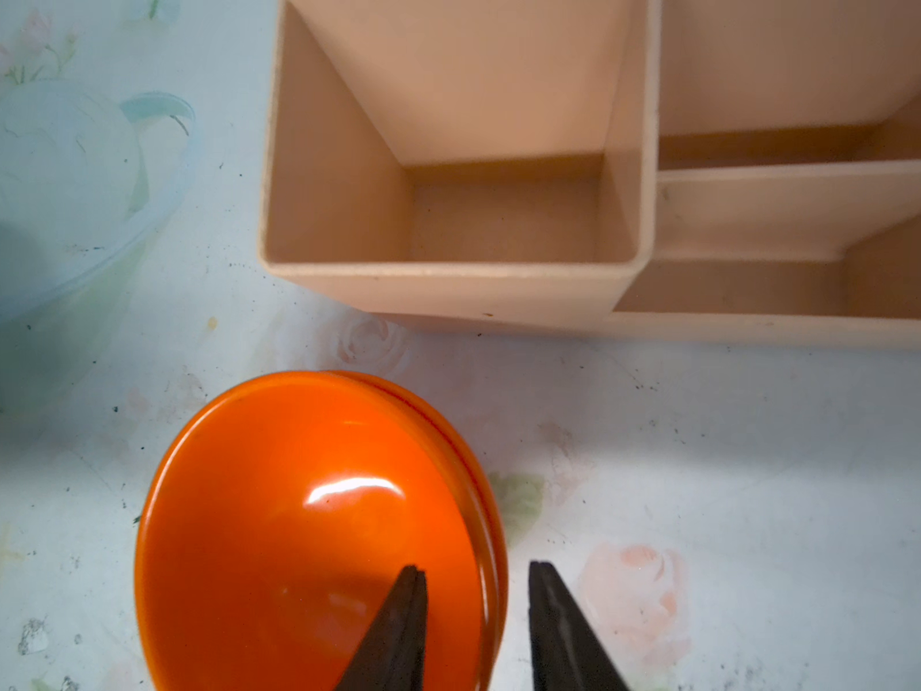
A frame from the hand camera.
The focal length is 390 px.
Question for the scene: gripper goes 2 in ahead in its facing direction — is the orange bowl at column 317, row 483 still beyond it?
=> No
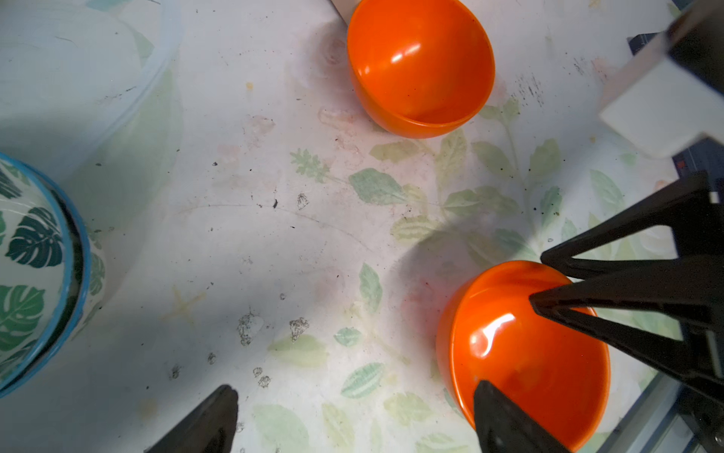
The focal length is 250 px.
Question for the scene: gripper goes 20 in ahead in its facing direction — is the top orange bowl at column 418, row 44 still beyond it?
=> No
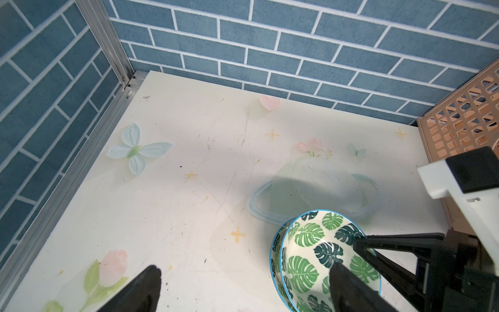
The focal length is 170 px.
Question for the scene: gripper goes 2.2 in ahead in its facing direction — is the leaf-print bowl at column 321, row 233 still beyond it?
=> Yes
